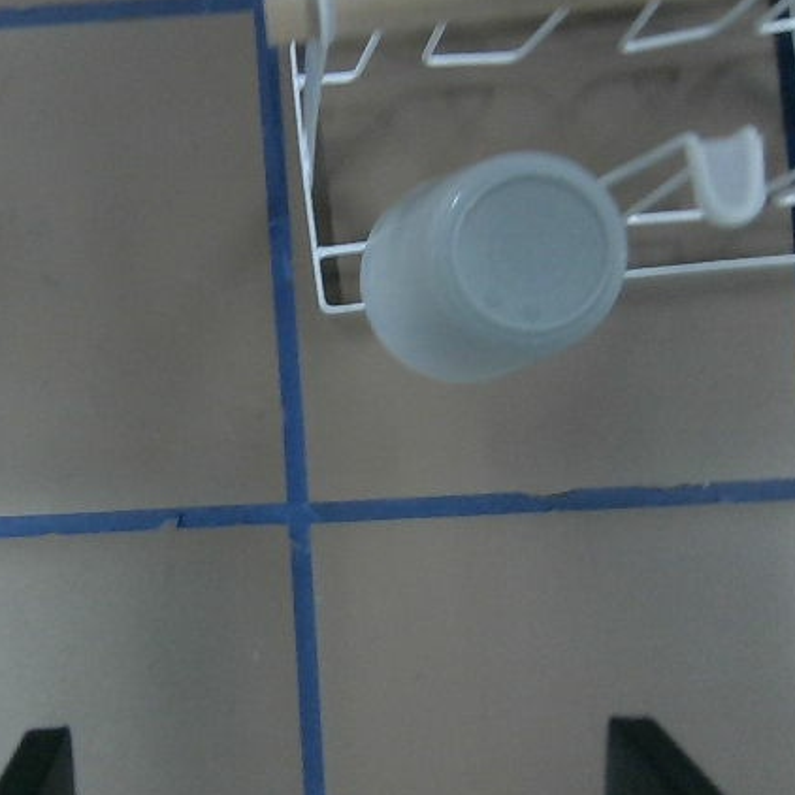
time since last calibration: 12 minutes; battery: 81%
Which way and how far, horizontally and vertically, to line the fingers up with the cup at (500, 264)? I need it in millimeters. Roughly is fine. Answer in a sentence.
The move is 54 mm right and 93 mm up.
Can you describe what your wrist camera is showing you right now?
I'm looking down at a brown surface divided into sections by strips of blue tape. A white wire rack sits near the top with a pale, translucent cup upside down on it. Two dark gripper fingertips show at the bottom corners.
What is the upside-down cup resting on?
The cup is resting on the white wire rack.
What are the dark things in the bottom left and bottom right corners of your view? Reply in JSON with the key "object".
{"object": "gripper fingertips"}
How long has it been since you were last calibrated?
It has been 12 minutes since my last calibration.
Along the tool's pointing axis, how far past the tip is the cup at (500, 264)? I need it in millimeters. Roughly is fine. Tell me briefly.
103 mm from the fingertips.
